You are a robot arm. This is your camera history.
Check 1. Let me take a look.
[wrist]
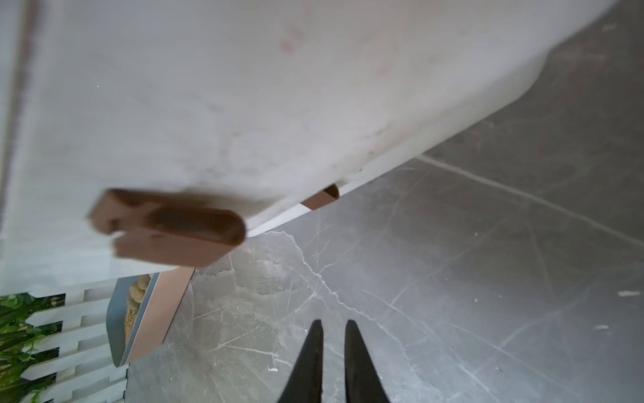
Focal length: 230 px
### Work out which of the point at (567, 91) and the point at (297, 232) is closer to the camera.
Going with the point at (567, 91).

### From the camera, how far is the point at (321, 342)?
Somewhere near 8.3 cm.

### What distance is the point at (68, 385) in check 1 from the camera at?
It's about 35.4 cm away.

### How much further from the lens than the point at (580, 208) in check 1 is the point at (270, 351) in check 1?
Around 9.4 cm, I think.

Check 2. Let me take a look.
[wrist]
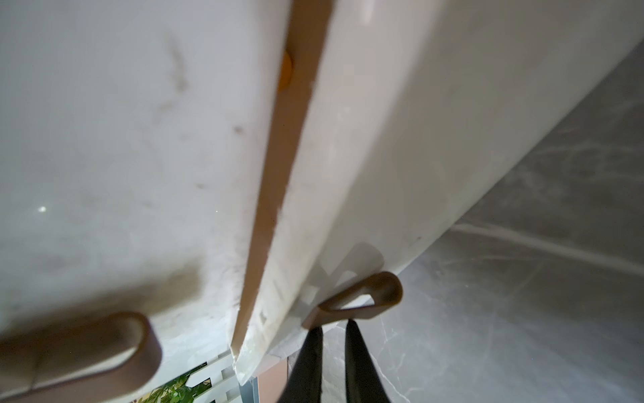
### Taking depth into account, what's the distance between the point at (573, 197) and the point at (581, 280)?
Roughly 2.4 cm.

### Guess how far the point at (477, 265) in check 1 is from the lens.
Looks like 13.1 cm.

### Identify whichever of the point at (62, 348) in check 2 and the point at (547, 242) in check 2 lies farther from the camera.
I think the point at (547, 242) in check 2.

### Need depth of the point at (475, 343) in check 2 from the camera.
Estimated at 9.7 cm.

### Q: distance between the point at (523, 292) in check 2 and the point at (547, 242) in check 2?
Just about 1.9 cm.

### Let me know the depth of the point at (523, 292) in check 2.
Approximately 8.2 cm.

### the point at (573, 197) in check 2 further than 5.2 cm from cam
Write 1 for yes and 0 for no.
1

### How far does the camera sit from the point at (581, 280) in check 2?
Close to 7.0 cm.

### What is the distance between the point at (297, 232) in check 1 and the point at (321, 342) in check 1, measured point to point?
I get 12.5 cm.

